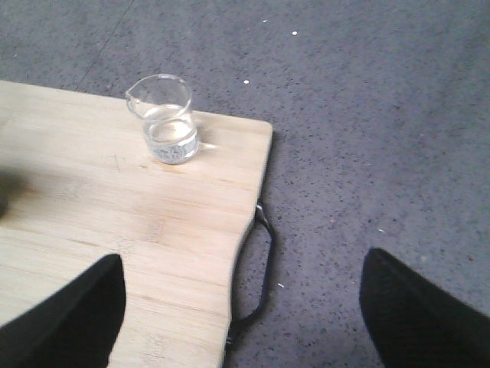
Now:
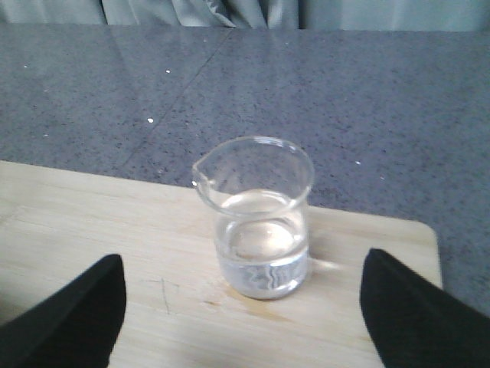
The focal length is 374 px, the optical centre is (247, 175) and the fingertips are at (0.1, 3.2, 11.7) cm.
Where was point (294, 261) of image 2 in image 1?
[188, 143]
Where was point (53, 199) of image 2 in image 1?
[35, 107]
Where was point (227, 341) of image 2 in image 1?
[152, 184]
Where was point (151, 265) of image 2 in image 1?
[107, 147]
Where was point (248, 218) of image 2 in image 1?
[161, 121]
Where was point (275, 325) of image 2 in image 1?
[178, 176]
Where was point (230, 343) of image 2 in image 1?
[153, 185]
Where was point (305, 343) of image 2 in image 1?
[192, 183]
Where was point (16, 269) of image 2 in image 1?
[22, 151]
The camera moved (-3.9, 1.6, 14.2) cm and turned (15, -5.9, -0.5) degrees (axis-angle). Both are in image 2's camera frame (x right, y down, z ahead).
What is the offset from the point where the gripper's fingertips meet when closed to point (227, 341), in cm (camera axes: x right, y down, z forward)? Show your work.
Match in image 1: (152, 184)
Lens distortion: small
With the camera's turn undone = (152, 184) rotated by (-15, 5.9, 0.5) degrees = (189, 283)
Shift in y = 283 − 341 = -58 px
Pixels from centre = 283 − 175 = 108 px
Depth = (focal length × move down − pixels from centre × move ahead) ÷ shift = (374 × 1.6 − 108 × 14.2) ÷ (-58) = (598.4 − 1533.6) ÷ (-58) = -935.2 ÷ (-58) = 16.1 cm
Right of the camera = (x − centre x) × depth ÷ focal length = (227 − 247) × 16.1 ÷ 374 = -0.9 cm
Down from the camera = (y − centre y) × depth ÷ focal length = (341 − 175) × 16.1 ÷ 374 = 7.1 cm
Offset = (right, down, depth) − fingertips = (-0.9, 7.1, 16.1) − (0.1, 3.2, 11.7) = (-1.0, 3.9, 4.4) cm
Between the fingers? no
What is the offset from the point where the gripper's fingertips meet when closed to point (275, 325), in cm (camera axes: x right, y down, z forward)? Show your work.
Match in image 1: (178, 176)
Lens distortion: small
With the camera's turn undone = (178, 176) rotated by (-15, 5.9, 0.5) degrees = (215, 275)
Shift in x = 215 − 275 = -60 px
Pixels from centre = 215 − 247 = -32 px
Depth = (focal length × move right − pixels from centre × move ahead) ÷ shift = (374 × (-3.9) − (-32) × 14.2) ÷ (-60) = (-1458.6 − (-454.4)) ÷ (-60) = -1004.2 ÷ (-60) = 16.7 cm
Right of the camera = (x − centre x) × depth ÷ focal length = (275 − 247) × 16.7 ÷ 374 = 1.3 cm
Down from the camera = (y − centre y) × depth ÷ focal length = (325 − 175) × 16.7 ÷ 374 = 6.7 cm
Offset = (right, down, depth) − fingertips = (1.3, 6.7, 16.7) − (0.1, 3.2, 11.7) = (1.2, 3.5, 5.0) cm
Between the fingers? no
